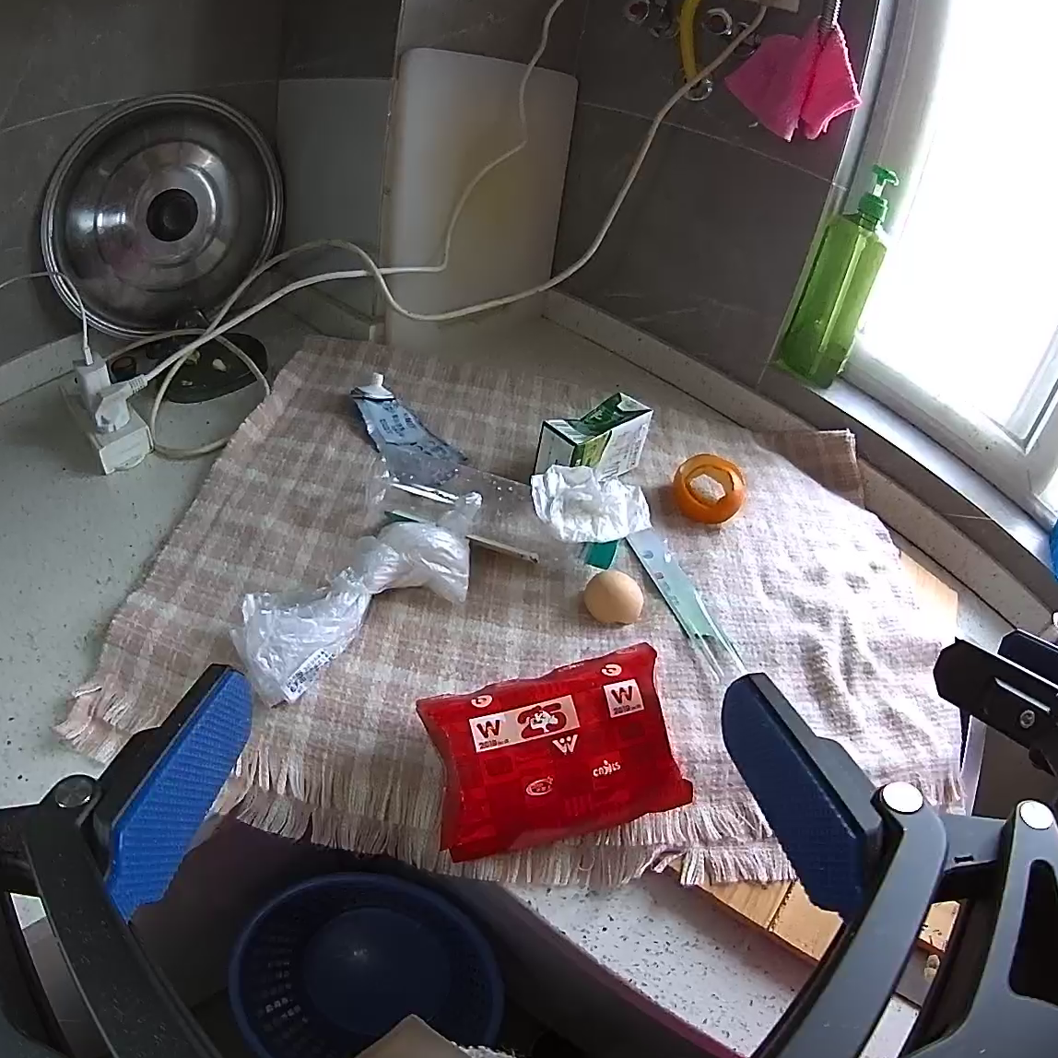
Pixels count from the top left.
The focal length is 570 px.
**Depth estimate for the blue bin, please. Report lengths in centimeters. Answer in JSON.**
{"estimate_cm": 50.6}

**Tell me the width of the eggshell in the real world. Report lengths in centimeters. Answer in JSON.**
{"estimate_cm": 4.6}

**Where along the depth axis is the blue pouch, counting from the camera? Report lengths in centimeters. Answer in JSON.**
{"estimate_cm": 51.6}

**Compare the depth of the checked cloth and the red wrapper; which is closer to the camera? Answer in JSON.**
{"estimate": "red wrapper"}

